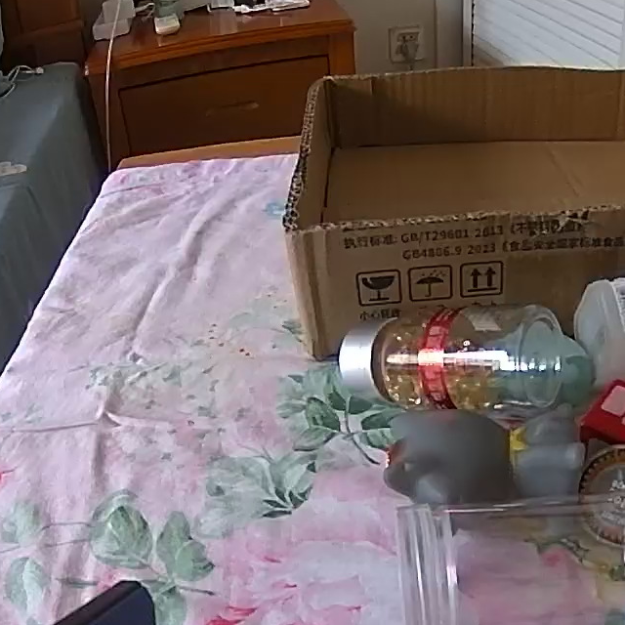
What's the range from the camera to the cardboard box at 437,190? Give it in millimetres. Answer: Looks like 479 mm.
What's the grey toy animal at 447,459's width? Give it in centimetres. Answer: Something like 4.5 cm.
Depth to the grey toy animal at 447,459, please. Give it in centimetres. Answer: That's 26.6 cm.
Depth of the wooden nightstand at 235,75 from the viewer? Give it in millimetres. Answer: It's roughly 1152 mm from the lens.
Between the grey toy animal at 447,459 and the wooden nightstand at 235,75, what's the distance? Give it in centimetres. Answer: Roughly 111.6 cm.
